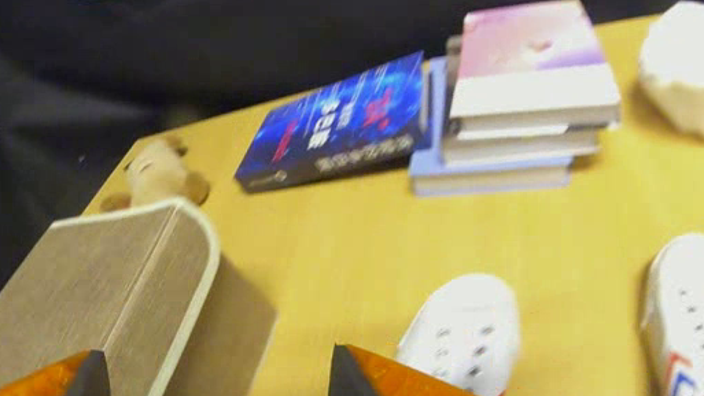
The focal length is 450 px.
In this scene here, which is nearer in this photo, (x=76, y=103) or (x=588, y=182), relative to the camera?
(x=588, y=182)

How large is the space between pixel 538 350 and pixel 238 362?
0.814ft

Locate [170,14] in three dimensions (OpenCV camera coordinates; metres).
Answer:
(-0.324, -0.403, 0.735)

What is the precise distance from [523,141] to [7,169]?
1220 millimetres

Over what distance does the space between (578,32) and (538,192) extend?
219 mm

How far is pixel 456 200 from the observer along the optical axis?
0.47m

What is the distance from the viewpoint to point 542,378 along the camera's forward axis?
28.9 cm

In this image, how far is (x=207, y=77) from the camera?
0.84m

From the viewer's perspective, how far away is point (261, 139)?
2.112 ft

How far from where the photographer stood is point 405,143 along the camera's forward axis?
49.2cm

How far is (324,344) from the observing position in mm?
387

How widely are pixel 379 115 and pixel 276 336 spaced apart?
30.4 cm

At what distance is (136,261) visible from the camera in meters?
0.29

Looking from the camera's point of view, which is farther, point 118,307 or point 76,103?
point 76,103

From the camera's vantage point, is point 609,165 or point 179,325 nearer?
point 179,325

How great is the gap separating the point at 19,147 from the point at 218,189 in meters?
0.75

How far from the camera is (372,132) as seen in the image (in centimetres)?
50.4

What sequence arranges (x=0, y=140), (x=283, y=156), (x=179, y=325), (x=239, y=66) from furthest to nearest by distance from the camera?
(x=0, y=140) > (x=239, y=66) > (x=283, y=156) > (x=179, y=325)

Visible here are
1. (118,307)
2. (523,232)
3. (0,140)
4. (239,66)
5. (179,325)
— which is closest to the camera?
(118,307)

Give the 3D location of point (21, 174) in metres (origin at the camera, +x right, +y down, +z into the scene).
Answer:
(-0.890, -0.066, 0.987)

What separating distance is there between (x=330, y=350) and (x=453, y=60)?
429 millimetres

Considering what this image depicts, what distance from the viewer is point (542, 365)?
29.8 centimetres

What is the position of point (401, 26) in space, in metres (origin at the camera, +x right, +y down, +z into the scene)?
(0.100, -0.330, 0.723)
